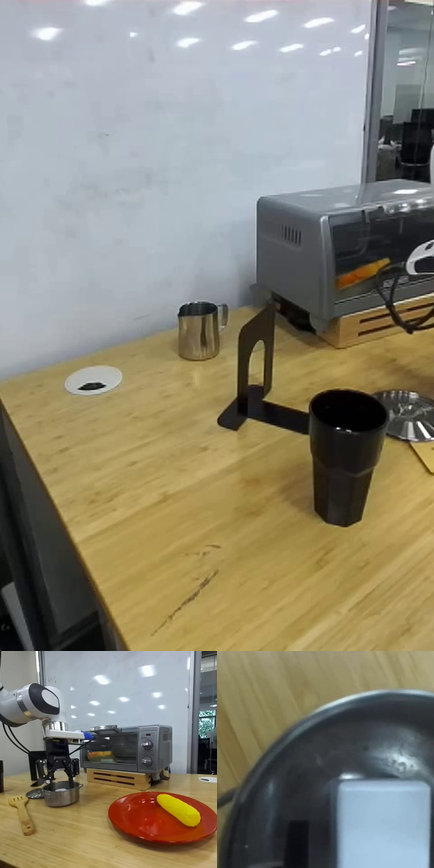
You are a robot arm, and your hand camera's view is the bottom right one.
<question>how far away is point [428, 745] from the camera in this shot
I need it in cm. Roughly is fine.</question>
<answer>18 cm, roughly.</answer>
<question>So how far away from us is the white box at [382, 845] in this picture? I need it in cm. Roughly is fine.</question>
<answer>About 16 cm from the camera.</answer>
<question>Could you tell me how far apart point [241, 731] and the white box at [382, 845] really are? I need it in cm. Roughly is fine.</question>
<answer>Somewhere around 8 cm.</answer>
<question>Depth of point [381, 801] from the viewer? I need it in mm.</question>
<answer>Approximately 160 mm.</answer>
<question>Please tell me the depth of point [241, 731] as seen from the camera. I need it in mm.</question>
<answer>Somewhere near 199 mm.</answer>
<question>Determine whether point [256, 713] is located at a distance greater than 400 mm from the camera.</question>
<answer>nope</answer>
